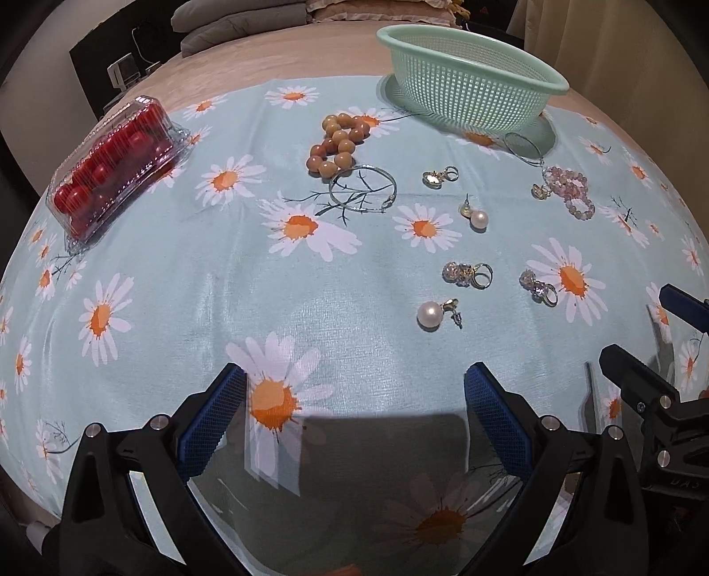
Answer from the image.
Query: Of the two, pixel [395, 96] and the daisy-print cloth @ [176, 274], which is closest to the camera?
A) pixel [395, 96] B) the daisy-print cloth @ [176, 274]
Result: B
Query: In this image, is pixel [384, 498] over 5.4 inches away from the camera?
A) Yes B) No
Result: B
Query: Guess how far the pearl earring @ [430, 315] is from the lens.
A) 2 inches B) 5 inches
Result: B
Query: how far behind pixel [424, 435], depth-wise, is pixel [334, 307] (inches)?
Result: 1 inch.
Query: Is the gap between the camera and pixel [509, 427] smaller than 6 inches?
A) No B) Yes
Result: B
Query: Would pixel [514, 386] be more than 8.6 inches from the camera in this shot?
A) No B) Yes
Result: A
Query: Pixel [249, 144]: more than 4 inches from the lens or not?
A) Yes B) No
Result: A
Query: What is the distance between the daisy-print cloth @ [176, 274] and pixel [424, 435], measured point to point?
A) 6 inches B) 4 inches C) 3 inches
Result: A
